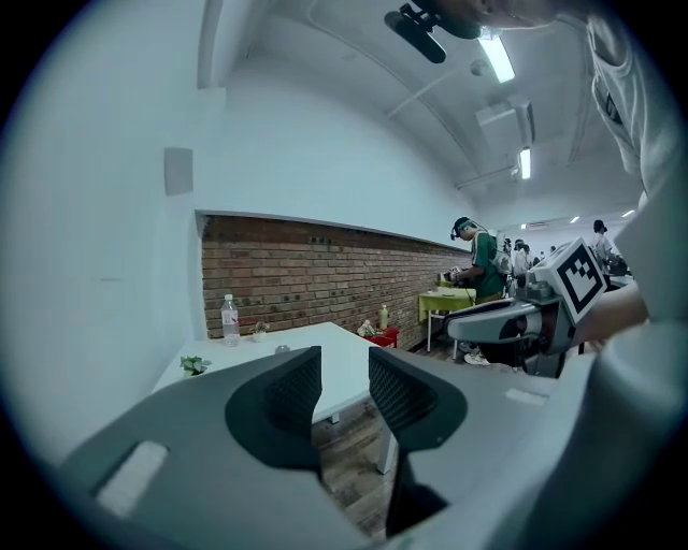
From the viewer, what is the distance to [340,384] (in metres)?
0.406

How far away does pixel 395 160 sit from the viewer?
1566 mm

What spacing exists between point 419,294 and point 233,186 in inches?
80.80

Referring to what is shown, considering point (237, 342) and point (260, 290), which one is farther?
point (260, 290)

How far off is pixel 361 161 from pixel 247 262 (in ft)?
4.055

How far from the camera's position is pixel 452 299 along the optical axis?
158.1 cm

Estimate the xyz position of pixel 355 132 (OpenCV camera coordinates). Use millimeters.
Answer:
(88, -1320, 1252)

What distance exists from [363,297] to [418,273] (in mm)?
917

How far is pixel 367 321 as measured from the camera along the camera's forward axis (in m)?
1.294

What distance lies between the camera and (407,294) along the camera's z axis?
1.752m

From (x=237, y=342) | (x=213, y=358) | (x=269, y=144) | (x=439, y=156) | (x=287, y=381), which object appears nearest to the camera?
(x=287, y=381)

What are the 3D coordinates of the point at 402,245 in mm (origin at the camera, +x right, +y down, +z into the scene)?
(624, -300, 1726)

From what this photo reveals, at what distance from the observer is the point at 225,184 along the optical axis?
2.286 ft

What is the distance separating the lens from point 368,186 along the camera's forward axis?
1296 millimetres

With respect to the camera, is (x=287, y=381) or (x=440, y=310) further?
(x=440, y=310)

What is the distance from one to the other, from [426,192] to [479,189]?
2.950 metres

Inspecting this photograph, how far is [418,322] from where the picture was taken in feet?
6.135

